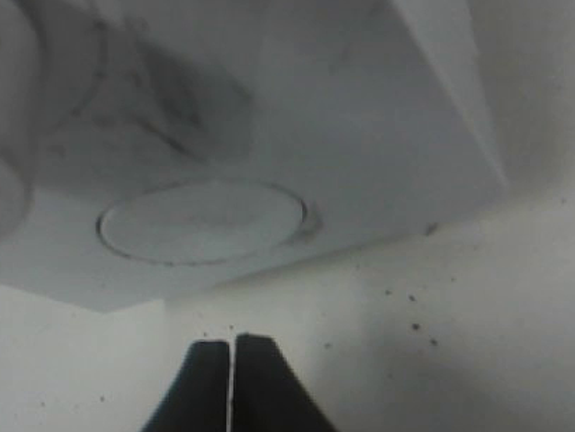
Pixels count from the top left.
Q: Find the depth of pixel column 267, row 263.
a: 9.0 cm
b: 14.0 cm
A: b
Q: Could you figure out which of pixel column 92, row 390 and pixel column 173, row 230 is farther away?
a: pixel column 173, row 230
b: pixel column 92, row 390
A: b
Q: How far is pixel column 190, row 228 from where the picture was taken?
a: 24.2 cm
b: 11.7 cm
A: b
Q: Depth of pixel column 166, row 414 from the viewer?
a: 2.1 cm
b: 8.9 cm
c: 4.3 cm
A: b
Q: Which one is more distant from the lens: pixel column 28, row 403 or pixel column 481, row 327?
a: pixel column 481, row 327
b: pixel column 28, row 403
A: b
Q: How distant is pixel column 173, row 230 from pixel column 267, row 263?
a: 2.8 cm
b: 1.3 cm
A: a
